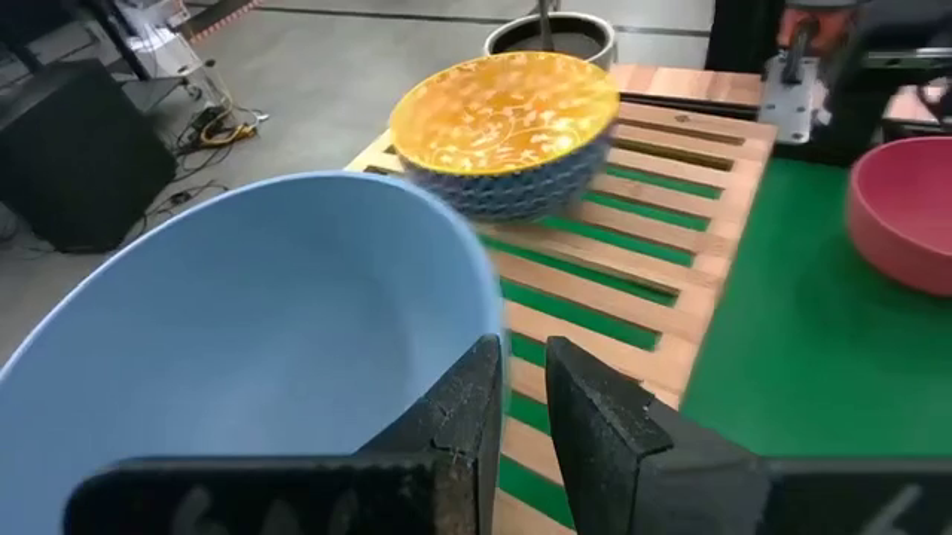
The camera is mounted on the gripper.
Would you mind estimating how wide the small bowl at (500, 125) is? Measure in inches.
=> ~4.4 in
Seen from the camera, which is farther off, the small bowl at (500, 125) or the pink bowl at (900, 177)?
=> the pink bowl
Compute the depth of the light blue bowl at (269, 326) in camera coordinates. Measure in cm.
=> ~19.6 cm
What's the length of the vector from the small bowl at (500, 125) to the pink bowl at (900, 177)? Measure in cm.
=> ~38.1 cm
